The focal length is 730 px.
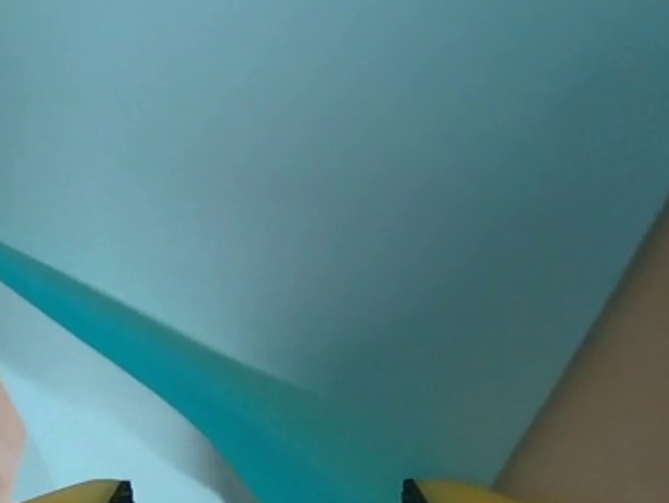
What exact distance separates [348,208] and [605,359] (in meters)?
0.04

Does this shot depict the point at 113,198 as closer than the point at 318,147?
No

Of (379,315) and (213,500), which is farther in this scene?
(213,500)

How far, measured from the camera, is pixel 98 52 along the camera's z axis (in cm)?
13.5

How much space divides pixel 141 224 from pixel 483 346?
0.07 metres

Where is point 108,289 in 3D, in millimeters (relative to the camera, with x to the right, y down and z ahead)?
(-46, 8, 145)

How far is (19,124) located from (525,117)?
0.376 ft

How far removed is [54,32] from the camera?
0.14m

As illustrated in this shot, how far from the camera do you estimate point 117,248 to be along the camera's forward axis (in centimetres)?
14.1

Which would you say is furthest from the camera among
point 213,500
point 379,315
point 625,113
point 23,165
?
point 23,165

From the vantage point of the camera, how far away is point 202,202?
125 mm

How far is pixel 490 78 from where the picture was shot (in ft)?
0.30

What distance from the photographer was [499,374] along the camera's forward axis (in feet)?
0.32

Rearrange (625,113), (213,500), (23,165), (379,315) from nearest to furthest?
(625,113), (379,315), (213,500), (23,165)

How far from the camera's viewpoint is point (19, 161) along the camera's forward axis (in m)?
0.16

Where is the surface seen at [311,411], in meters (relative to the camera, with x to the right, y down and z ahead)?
(-0.004, 0.026, 0.117)

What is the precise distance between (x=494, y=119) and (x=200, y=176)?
53 millimetres

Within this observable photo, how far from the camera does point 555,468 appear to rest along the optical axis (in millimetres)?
95

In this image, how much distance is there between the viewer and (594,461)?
9.1 centimetres

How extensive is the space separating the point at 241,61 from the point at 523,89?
0.05 metres

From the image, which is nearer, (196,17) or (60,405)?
(196,17)

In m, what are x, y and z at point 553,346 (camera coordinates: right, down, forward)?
(0.027, 0.012, 0.092)

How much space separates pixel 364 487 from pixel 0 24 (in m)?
0.12
